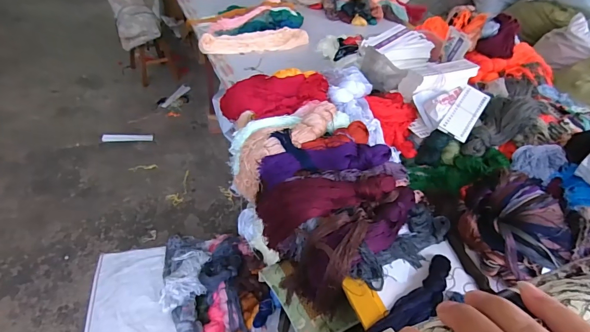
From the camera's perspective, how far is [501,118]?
44.86 inches

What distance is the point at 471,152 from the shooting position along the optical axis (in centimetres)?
104.6

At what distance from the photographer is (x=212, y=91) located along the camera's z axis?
2222 millimetres

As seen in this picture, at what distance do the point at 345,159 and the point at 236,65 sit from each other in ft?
2.692

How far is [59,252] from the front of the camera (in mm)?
1554

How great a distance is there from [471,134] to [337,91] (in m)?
0.430

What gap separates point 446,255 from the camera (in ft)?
2.902

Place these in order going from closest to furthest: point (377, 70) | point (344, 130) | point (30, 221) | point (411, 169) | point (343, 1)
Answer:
point (344, 130) → point (411, 169) → point (377, 70) → point (30, 221) → point (343, 1)

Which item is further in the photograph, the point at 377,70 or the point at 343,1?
the point at 343,1

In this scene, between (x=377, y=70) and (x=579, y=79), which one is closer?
(x=377, y=70)

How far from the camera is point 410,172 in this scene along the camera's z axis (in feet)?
3.660

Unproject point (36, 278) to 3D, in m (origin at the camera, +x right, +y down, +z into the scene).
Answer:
(-1.032, 0.450, 1.437)

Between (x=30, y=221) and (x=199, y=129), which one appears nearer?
(x=30, y=221)

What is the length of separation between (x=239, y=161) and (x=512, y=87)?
106.8 cm

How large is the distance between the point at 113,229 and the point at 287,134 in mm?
1105

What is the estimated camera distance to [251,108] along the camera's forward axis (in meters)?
1.226

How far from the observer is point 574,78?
2.063 metres

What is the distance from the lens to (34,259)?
1.505 meters

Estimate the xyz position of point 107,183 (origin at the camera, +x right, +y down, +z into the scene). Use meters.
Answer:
(-0.969, 0.090, 1.859)

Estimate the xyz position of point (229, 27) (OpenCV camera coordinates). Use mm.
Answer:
(-329, -690, 1798)

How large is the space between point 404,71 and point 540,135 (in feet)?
1.528

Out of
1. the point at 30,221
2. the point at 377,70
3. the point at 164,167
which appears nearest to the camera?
the point at 377,70

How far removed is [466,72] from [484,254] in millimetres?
685
